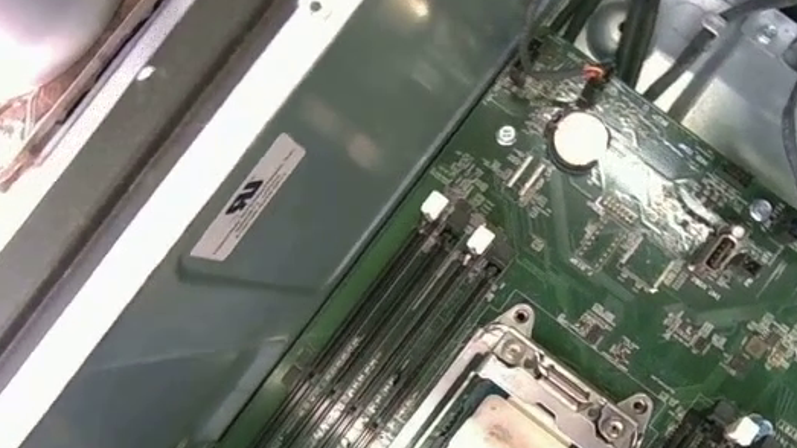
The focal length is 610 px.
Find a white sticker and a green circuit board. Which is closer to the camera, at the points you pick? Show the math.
White sticker: at (284, 156), depth ≈ 12.4 cm
Green circuit board: at (771, 336), depth ≈ 22.6 cm
Depths: 12.4 < 22.6
Closer: white sticker
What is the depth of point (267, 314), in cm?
18.8
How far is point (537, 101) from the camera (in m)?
0.233
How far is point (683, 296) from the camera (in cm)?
22.9
